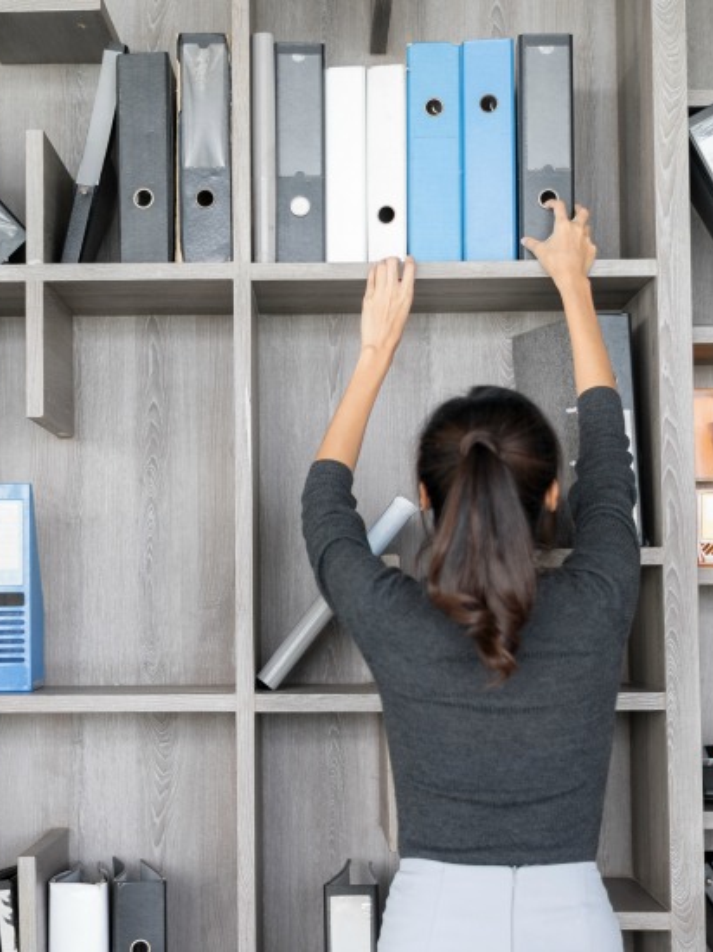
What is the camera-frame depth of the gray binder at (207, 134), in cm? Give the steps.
Edges: (204, 34), (205, 262)
True size across the view ~ 34.8 cm
Size in pixels = sqrt((205 - 204)**2 + (262 - 34)**2) = 228 px
Focal length ~ 1340 px
Distance = focal length * true size / size in pixels = 1340 * 34.8 / 228 = 204.5 cm
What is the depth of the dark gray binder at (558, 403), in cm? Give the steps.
Edges: (625, 312), (642, 544)
True size across the view ~ 36.4 cm
Size in pixels = sqrt((642 - 625)**2 + (544 - 312)**2) = 233 px
Distance = focal length * true size / size in pixels = 1340 * 36.4 / 233 = 209.3 cm
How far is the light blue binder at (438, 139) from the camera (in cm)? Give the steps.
Edges: (434, 42), (435, 262)
True size across the view ~ 33.4 cm
Size in pixels = sqrt((435 - 434)**2 + (262 - 42)**2) = 220 px
Distance = focal length * true size / size in pixels = 1340 * 33.4 / 220 = 203.4 cm
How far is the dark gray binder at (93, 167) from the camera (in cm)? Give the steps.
Edges: (121, 45), (79, 263)
True size across the view ~ 34.7 cm
Size in pixels = sqrt((121 - 79)**2 + (263 - 45)**2) = 222 px
Distance = focal length * true size / size in pixels = 1340 * 34.7 / 222 = 209.5 cm
